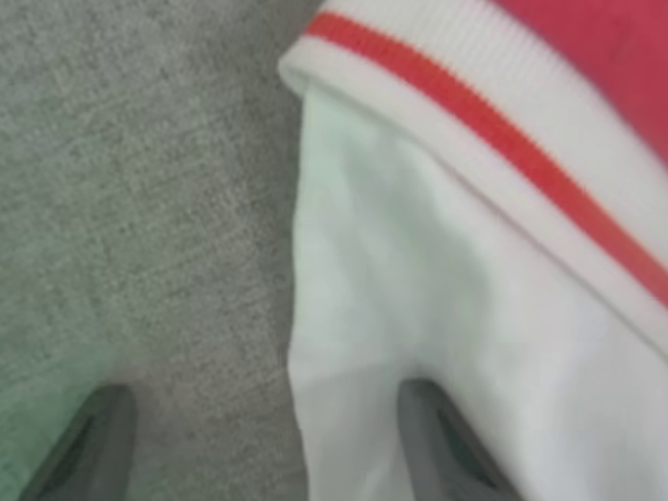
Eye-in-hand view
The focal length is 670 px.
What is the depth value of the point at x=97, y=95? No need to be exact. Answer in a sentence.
The range from the camera to the point at x=97, y=95 is 9 cm.
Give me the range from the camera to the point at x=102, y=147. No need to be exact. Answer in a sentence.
The distance between the camera and the point at x=102, y=147 comes out to 9 cm.
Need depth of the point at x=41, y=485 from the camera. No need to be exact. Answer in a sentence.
The point at x=41, y=485 lies at roughly 7 cm from the camera.
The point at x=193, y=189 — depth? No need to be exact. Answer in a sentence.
The point at x=193, y=189 lies at roughly 9 cm from the camera.
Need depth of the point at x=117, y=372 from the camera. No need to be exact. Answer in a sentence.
From where the picture was taken, the point at x=117, y=372 is about 9 cm away.
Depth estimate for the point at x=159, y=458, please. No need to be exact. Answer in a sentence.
In camera coordinates, the point at x=159, y=458 has a depth of 9 cm.
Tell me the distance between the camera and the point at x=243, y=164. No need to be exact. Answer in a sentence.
Seen from the camera, the point at x=243, y=164 lies at a depth of 9 cm.
